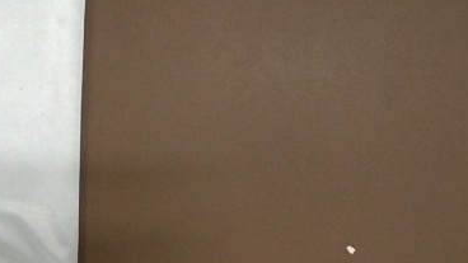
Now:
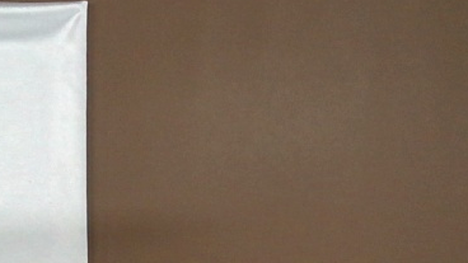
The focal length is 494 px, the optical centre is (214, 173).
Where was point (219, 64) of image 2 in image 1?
out of view
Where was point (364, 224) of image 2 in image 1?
[374, 159]
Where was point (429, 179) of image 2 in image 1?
[447, 117]
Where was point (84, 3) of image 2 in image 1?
out of view
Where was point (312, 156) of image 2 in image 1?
[325, 83]
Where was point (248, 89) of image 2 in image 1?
[263, 4]
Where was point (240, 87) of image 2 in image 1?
[255, 0]
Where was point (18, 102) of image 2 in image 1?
[10, 0]
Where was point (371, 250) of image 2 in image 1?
[379, 188]
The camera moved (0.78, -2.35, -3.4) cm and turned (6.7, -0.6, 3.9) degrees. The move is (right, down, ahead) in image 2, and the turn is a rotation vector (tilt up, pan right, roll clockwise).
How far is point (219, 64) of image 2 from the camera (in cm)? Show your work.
In image 1: out of view, so can't triangulate
Estimated depth: about 56.1 cm
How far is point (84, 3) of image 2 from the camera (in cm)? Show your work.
In image 1: out of view, so can't triangulate
Estimated depth: about 55.0 cm
